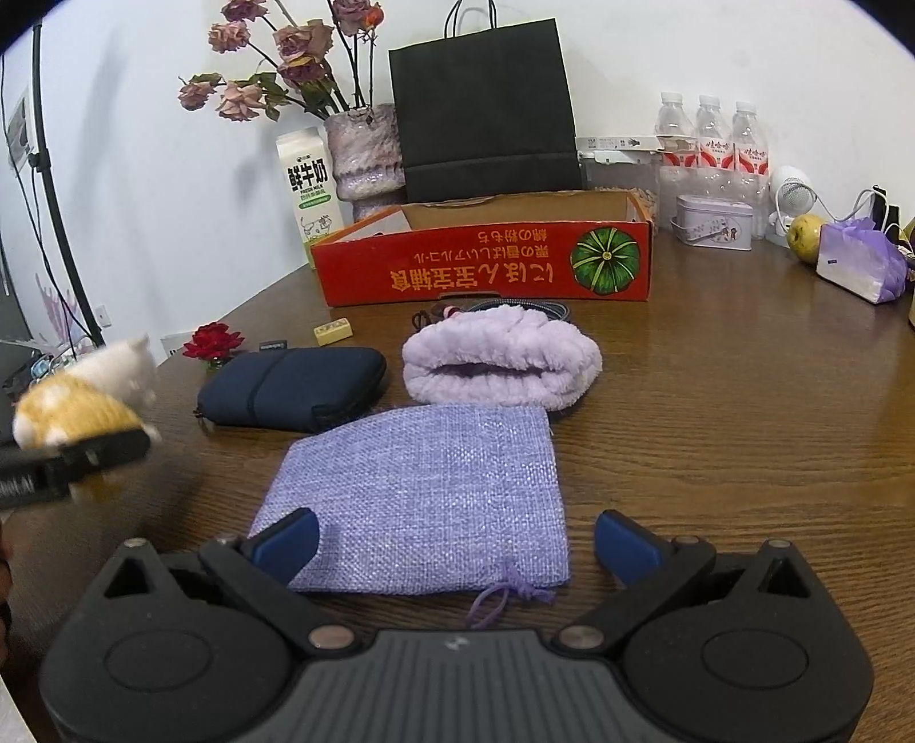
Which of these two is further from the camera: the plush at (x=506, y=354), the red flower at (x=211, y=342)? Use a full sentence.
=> Of the plush at (x=506, y=354) and the red flower at (x=211, y=342), the camera is farther from the red flower.
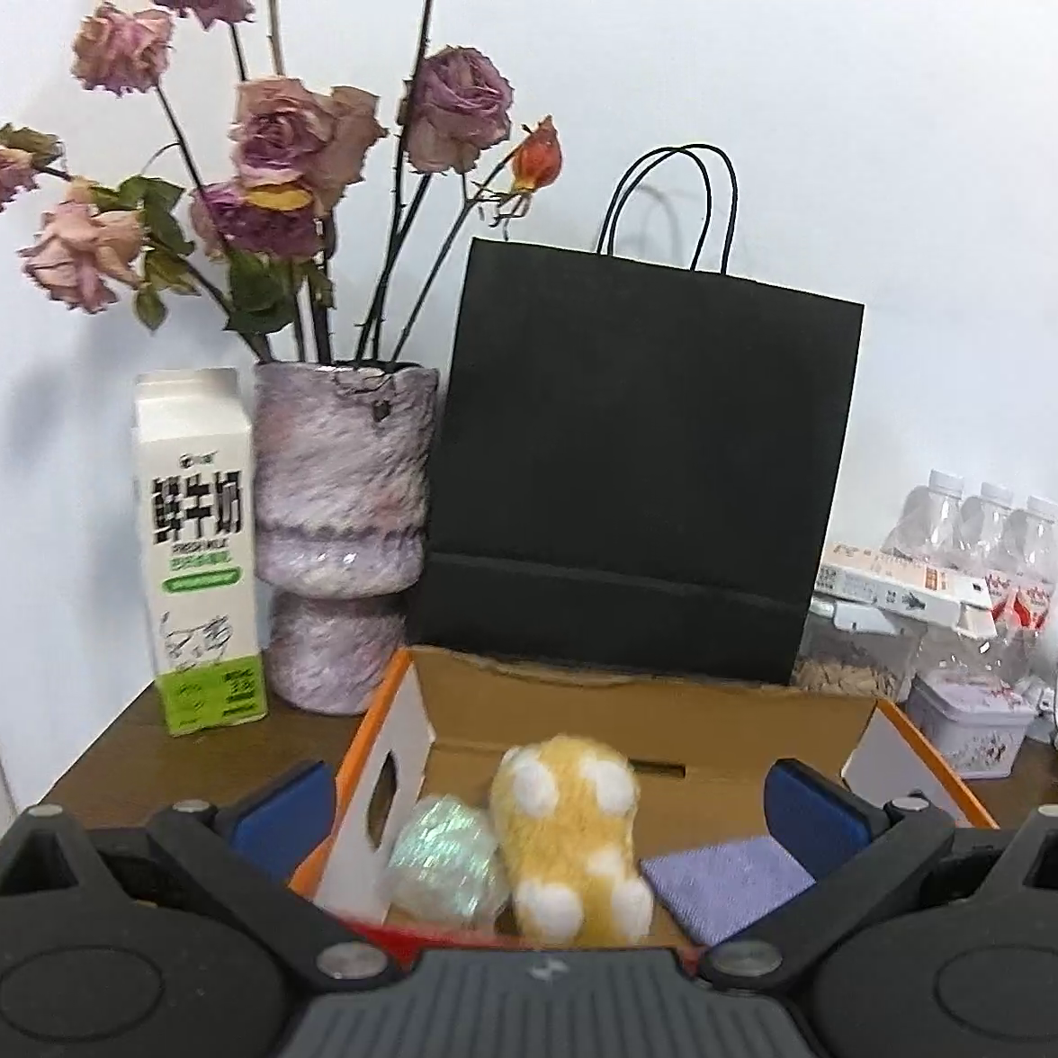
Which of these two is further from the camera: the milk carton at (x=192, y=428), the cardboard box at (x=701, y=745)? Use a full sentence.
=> Of the milk carton at (x=192, y=428) and the cardboard box at (x=701, y=745), the camera is farther from the cardboard box.
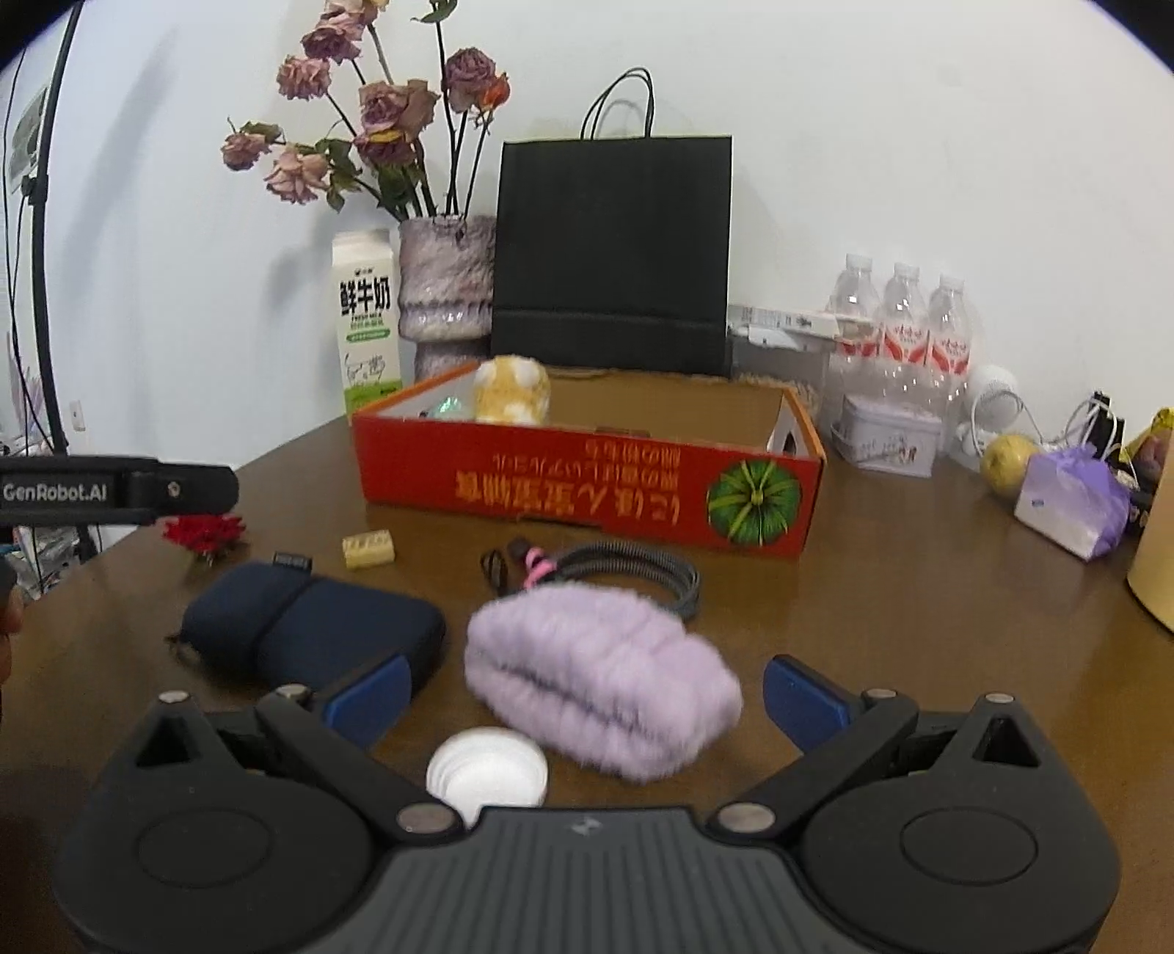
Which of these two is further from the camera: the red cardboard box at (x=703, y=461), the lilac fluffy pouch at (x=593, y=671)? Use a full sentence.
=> Of the red cardboard box at (x=703, y=461) and the lilac fluffy pouch at (x=593, y=671), the camera is farther from the red cardboard box.
